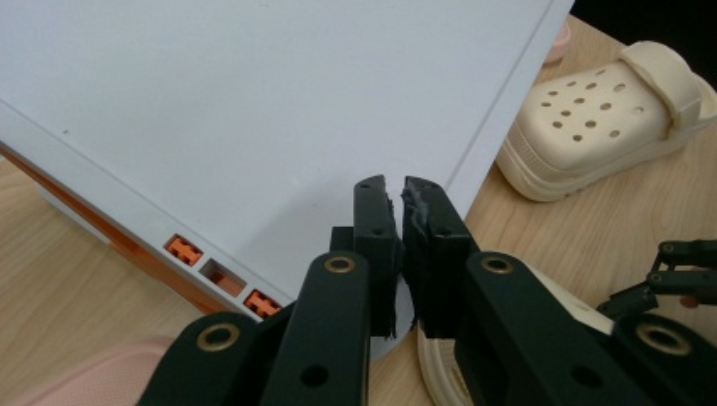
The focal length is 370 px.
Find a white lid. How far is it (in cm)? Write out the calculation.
Location: (254, 127)
Opposite edges: (21, 159), (492, 159)
Apparent size = 492 - 21 = 471 px
Actual size: about 14.6 cm
Distance = focal length * actual size / apparent size = 370 * 14.6 / 471 = 11.5 cm
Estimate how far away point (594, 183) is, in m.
0.361
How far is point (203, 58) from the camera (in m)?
0.132
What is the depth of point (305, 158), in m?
0.122
